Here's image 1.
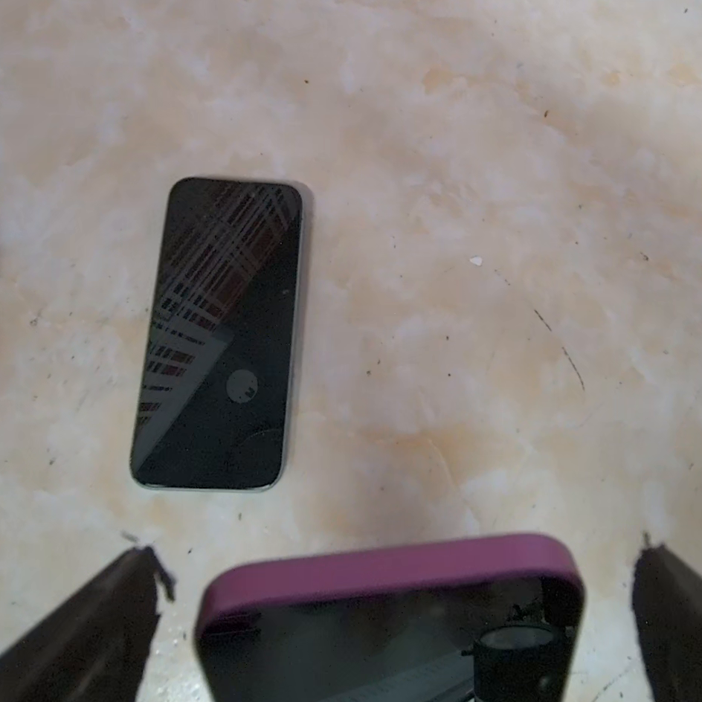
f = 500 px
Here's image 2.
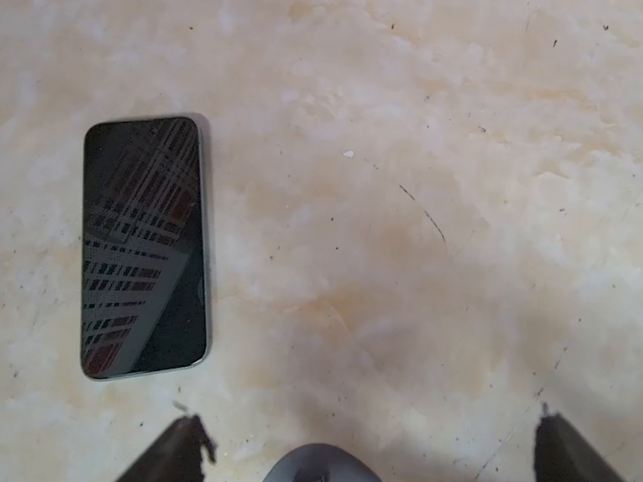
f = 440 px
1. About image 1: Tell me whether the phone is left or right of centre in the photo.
left
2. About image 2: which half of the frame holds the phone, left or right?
left
